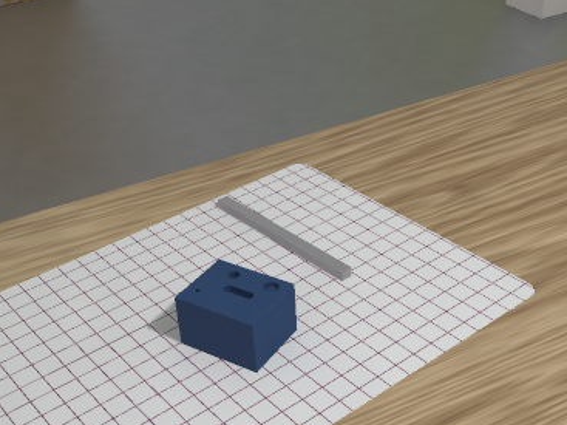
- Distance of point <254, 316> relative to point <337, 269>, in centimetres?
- 14 centimeters
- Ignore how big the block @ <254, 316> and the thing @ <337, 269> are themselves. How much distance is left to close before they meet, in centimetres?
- 8 centimeters
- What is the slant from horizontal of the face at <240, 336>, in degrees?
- 90°
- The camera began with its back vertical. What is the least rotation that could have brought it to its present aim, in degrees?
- 32°
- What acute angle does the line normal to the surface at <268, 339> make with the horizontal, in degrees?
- 0°
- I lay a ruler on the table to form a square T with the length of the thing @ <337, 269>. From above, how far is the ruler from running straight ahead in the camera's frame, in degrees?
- 49°
